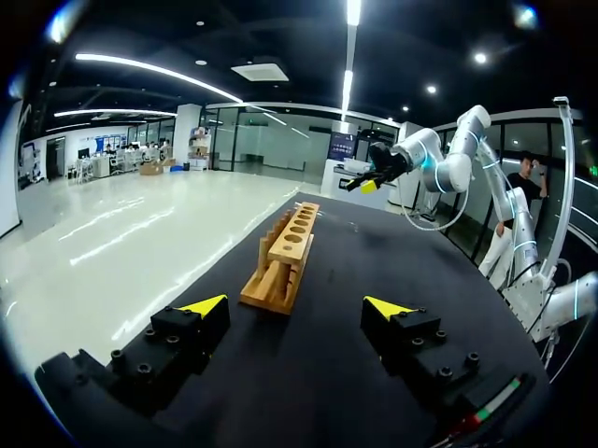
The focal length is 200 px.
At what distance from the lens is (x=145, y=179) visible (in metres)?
4.174

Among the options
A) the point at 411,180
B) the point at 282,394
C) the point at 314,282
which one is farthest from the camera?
the point at 411,180

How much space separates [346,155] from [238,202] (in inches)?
105.59

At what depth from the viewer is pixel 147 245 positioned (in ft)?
5.523

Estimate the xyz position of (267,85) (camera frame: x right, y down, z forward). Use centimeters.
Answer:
(-84.9, -337.6, 371.8)

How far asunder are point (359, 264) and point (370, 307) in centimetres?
30.1

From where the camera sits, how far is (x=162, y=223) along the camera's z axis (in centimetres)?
223.9

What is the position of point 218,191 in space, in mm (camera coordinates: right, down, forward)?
(-1796, -757, 3824)

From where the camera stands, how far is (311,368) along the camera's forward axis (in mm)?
162

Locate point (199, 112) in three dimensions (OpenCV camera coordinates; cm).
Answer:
(-337.2, -374.2, 492.3)

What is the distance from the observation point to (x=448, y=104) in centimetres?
245.2

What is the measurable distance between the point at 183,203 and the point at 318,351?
3.605 metres

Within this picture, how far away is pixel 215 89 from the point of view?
11.674ft

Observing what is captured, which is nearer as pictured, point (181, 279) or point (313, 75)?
point (181, 279)

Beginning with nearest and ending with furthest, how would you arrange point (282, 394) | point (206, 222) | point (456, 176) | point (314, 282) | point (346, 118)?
1. point (282, 394)
2. point (314, 282)
3. point (456, 176)
4. point (206, 222)
5. point (346, 118)

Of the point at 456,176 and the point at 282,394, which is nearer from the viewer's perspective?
the point at 282,394

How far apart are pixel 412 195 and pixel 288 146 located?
3687 millimetres

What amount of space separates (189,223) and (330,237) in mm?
2491

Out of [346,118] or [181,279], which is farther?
[346,118]

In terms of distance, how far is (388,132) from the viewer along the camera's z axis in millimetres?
4827

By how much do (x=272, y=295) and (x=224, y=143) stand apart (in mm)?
6341

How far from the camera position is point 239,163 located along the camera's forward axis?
18.347ft

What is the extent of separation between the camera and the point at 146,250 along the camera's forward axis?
1587 mm
